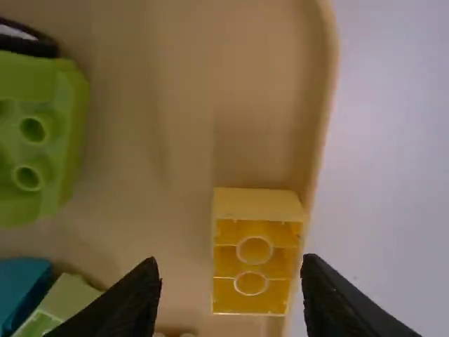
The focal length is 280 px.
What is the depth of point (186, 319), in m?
0.146
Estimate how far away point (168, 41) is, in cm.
8.8
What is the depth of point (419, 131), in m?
0.104
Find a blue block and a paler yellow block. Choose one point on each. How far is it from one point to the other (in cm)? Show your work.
Blue block: at (25, 276), depth ~ 12.0 cm
Paler yellow block: at (257, 222), depth ~ 9.5 cm
Difference across the image ~ 10.5 cm
Depth difference = 12.0 - 9.5 = 2.5 cm
Distance = sqrt(difference across the image**2 + depth difference**2) = sqrt(10.5**2 + 2.5**2) = 10.8 cm
